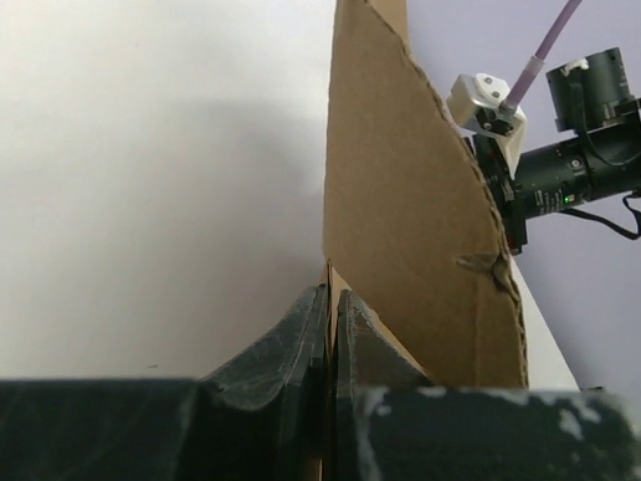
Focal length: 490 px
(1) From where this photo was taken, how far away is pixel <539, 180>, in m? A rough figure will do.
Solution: Approximately 0.38 meters
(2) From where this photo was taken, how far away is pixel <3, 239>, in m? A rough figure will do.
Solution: Approximately 0.30 meters
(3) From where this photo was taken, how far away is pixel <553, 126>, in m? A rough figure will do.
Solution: Approximately 0.71 meters
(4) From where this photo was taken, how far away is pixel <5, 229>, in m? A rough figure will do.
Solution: Approximately 0.30 meters
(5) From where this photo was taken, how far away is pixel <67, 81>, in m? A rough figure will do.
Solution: Approximately 0.37 meters
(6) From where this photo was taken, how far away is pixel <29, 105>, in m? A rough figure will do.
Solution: Approximately 0.35 meters
